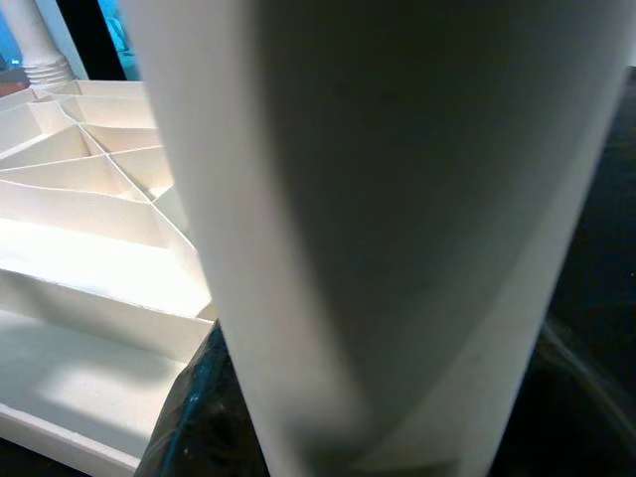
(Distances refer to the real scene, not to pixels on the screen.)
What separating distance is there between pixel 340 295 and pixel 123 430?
0.128 metres

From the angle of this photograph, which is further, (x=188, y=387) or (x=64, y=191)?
(x=64, y=191)

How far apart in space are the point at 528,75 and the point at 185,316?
0.134 meters

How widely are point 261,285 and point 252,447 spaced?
0.99 inches

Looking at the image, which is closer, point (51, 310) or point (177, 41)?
point (177, 41)

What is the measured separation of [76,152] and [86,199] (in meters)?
0.104

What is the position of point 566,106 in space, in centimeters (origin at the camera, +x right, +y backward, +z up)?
(2.9, -4.7, 1.5)

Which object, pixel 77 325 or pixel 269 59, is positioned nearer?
pixel 269 59

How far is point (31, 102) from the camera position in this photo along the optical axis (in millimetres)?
390

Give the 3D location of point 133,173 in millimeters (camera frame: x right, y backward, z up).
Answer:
(-129, -277, 42)

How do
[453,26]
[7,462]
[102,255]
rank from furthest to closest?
[102,255] > [7,462] > [453,26]

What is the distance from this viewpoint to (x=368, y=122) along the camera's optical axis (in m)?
0.044

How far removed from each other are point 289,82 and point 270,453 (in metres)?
0.054

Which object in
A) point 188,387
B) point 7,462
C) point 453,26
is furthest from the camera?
point 7,462

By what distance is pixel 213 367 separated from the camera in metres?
0.063

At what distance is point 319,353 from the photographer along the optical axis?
0.188 feet

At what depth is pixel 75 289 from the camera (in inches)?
6.59

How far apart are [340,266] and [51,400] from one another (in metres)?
0.159

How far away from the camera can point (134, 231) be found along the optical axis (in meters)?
0.241

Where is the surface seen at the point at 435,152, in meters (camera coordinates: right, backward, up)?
(0.013, -0.045, 0.009)

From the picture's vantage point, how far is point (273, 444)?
6.1cm

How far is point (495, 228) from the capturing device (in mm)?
51

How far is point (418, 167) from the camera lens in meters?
0.046
